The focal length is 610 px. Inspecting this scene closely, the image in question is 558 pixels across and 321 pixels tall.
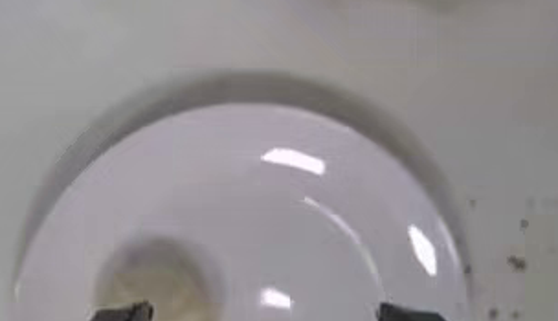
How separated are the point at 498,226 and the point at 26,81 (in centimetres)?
34.4

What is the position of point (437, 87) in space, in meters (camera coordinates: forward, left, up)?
(0.440, -0.111, 0.052)

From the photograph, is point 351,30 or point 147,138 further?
point 351,30

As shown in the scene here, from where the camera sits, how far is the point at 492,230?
17.59 inches

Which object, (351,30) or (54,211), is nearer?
(54,211)

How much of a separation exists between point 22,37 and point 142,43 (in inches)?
3.08

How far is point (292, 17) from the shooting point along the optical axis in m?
0.42

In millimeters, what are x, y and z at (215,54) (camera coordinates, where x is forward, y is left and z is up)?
(414, 44, 72)

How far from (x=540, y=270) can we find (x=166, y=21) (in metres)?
0.32

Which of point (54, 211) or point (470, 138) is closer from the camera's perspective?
point (54, 211)

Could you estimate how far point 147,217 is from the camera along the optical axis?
15.68 inches

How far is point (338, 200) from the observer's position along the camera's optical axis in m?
0.42

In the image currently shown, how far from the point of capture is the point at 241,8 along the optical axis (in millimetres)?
417

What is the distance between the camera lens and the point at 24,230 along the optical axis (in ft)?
1.29

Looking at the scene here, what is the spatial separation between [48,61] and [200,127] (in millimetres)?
111

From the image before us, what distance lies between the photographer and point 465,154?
1.454ft

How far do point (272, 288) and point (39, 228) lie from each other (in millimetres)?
162

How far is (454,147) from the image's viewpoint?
44.2cm

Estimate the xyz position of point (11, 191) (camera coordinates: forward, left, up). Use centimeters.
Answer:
(39.1, 17.7, -2.1)

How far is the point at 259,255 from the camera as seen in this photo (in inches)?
16.32

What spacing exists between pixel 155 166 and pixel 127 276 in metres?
0.07
